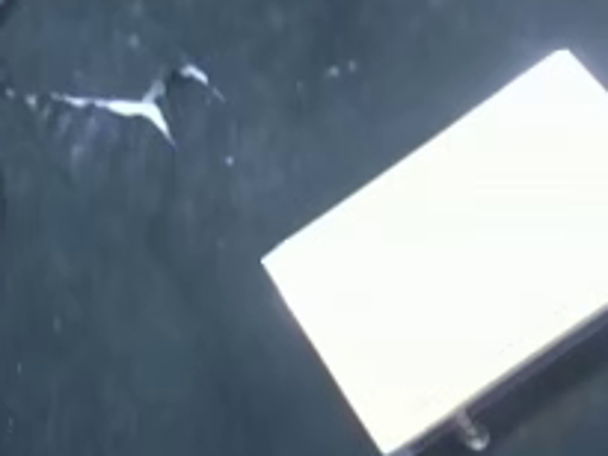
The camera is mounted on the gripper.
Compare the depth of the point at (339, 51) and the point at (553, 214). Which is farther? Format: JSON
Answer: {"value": "point at (339, 51)"}
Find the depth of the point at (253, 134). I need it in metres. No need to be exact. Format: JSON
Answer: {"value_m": 0.29}
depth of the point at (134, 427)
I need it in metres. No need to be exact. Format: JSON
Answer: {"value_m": 0.27}
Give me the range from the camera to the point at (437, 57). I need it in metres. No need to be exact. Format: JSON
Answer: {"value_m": 0.28}
